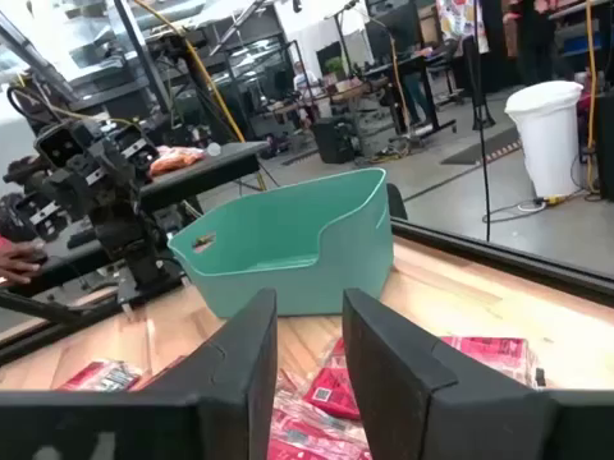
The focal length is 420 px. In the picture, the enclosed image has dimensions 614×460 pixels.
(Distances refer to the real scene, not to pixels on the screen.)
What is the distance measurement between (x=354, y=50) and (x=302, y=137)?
1.200m

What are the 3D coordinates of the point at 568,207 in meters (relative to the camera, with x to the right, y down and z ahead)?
(1.378, -0.117, 2.292)

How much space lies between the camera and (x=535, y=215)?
7.639 ft

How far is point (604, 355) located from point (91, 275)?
0.960 m

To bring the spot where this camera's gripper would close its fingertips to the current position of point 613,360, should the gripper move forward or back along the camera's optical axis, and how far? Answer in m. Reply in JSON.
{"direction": "forward", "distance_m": 0.201}

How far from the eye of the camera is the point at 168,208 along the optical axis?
1.052 meters

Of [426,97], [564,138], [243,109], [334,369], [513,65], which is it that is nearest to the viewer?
[334,369]

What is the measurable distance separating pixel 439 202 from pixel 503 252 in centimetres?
255.0

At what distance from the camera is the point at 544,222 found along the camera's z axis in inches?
87.33

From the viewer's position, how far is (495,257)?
0.469 meters

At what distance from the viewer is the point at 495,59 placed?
4.597 metres

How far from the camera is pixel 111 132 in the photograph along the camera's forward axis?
533 mm

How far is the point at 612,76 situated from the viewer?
2625mm

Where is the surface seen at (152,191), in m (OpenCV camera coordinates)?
(-0.364, -0.092, 0.958)

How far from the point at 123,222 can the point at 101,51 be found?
14.856 feet

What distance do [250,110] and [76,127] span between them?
4.669 meters

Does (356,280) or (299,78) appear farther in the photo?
(299,78)

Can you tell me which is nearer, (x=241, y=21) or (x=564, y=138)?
(x=564, y=138)

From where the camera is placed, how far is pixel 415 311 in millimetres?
438

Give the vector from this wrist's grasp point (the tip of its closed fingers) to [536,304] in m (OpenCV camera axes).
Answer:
(0.206, 0.049, 0.283)

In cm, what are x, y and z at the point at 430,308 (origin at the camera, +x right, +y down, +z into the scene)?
(12.5, 8.1, 43.5)

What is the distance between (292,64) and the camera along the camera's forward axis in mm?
4946

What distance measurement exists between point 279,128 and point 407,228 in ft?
15.276

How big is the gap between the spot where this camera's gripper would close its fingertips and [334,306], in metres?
0.389

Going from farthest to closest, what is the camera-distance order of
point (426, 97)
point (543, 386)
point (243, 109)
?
point (243, 109) → point (426, 97) → point (543, 386)

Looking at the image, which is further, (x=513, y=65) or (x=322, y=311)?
(x=513, y=65)

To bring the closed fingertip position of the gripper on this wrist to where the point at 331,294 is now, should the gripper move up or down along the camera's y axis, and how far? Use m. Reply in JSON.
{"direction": "down", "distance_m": 0.056}
